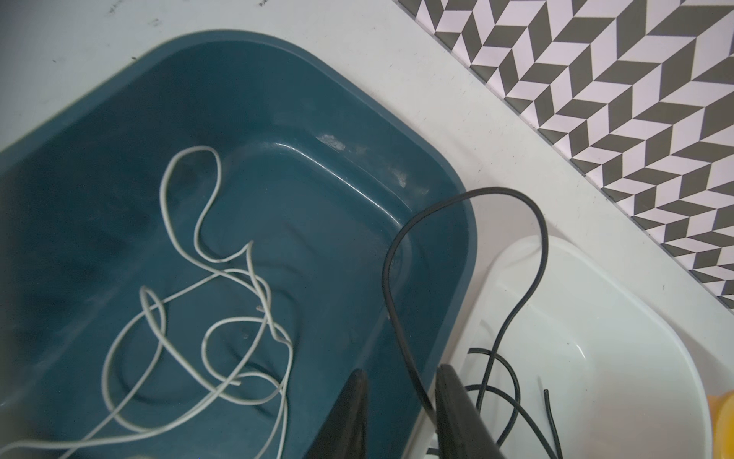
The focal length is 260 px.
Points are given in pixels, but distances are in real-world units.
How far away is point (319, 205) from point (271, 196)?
34mm

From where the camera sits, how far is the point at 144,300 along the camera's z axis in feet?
0.460

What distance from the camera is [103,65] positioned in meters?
0.183

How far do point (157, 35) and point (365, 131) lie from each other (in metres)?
0.198

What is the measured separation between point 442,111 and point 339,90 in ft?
0.563

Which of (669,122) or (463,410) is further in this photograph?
(669,122)

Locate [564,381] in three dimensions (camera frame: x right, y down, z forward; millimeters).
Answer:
(140, 110, 205)

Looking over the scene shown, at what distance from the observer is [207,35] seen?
0.407 feet

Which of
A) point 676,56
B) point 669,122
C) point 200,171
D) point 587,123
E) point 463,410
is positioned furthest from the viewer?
point 587,123

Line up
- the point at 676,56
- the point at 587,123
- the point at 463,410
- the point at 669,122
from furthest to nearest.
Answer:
the point at 587,123, the point at 669,122, the point at 676,56, the point at 463,410

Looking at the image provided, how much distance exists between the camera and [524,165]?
0.297m

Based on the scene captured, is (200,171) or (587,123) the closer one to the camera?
(200,171)

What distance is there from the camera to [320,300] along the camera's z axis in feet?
0.560

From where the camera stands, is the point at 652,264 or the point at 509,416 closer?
the point at 509,416

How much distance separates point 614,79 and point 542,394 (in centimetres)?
29.1

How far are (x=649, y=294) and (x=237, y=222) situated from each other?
1.362ft

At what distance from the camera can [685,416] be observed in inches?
6.62

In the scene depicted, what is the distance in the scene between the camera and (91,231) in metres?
0.126

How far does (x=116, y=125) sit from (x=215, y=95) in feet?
0.164

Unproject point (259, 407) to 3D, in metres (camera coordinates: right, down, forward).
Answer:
(-0.072, 0.090, 0.143)

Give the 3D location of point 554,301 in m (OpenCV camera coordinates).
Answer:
(0.135, 0.051, 0.210)

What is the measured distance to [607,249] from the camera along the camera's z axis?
292 mm

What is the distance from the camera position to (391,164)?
0.174 m
